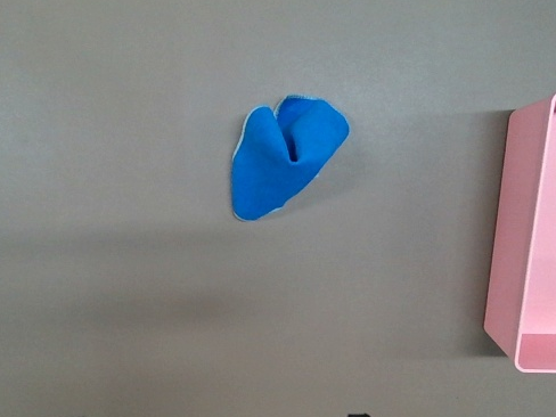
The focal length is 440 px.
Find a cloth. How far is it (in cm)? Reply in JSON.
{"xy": [284, 156], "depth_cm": 49.0}
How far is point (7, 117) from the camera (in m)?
0.592
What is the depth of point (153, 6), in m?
0.551
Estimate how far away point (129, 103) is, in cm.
57.9
